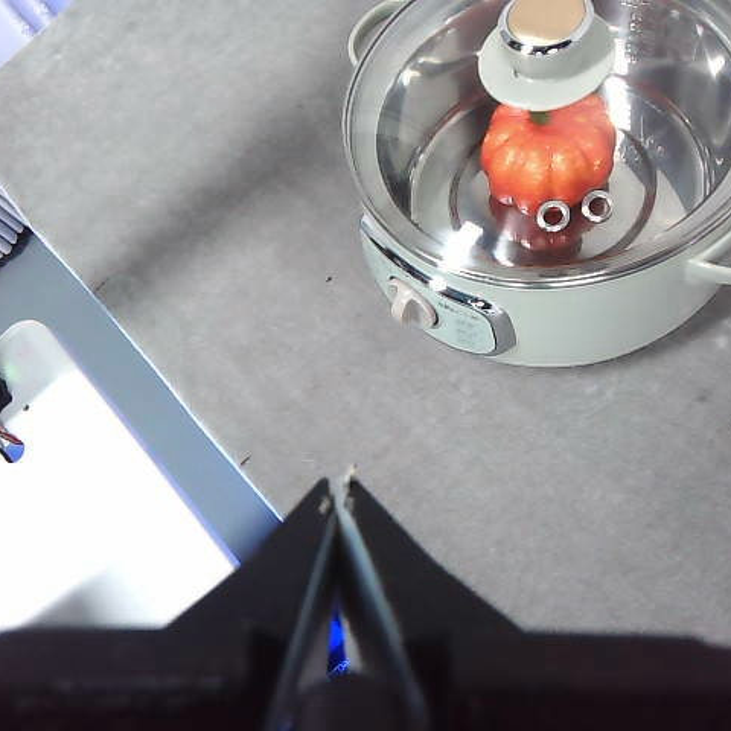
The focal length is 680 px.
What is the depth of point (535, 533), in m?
0.443
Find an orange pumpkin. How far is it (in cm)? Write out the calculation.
Location: (541, 156)
Edges: (481, 164), (615, 148)
Size in the image = sqrt((615 - 481)^2 + (164 - 148)^2) = 135 px
Actual size: about 8.0 cm
Depth = focal length * actual size / size in the image = 680 * 8.0 / 135 = 40.3 cm
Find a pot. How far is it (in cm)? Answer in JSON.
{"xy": [696, 90], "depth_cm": 42.7}
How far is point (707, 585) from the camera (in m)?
0.406
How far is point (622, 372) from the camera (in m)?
0.464
